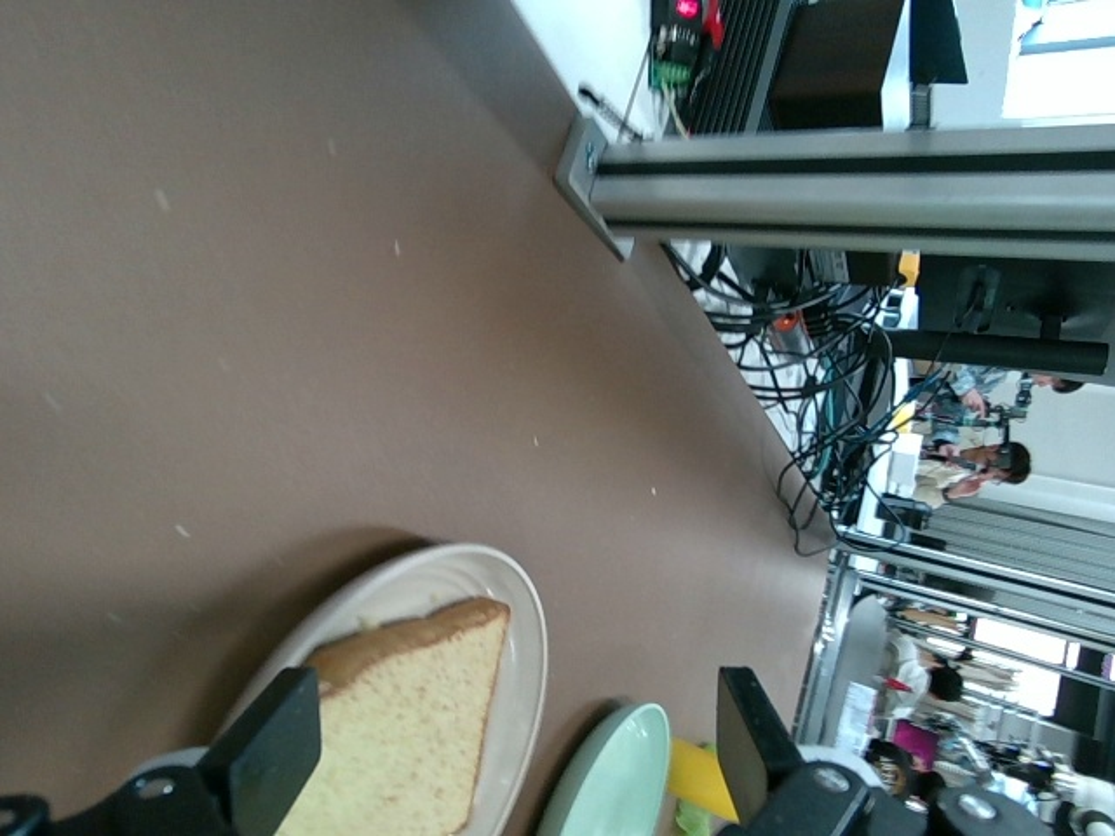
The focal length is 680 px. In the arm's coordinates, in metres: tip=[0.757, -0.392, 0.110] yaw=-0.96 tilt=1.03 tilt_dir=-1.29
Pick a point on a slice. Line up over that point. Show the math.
Slice: at (408, 687)
Going straight down, the gripper lands at: (238, 552)
Offset right in the image ≈ 0.043 m
Offset up in the image ≈ -0.078 m
Image right, in the arm's axes = (cos(yaw), sin(yaw)) = (cos(-0.96), sin(-0.96)) = (0.574, -0.819)
Image up, in the arm's axes = (-sin(yaw), cos(yaw)) = (0.819, 0.574)
Move = offset right × image right + offset up × image up = 0.043 × (0.574, -0.819) + (-0.078) × (0.819, 0.574) = (-0.039, -0.080) m
New position = tip + move = (0.757, -0.392) + (-0.039, -0.080) = (0.718, -0.472) m
Length of the move = √((-0.039)² + (-0.080)²) = 0.089 m
Lined up already (within 0.02 m)? 0.089 ≥ 0.02, so no
